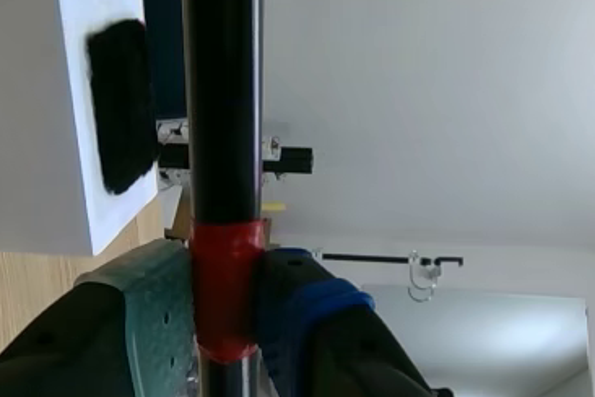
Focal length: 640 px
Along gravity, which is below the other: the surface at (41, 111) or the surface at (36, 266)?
the surface at (36, 266)

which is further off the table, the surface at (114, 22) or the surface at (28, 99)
the surface at (114, 22)

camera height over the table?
0.236 meters

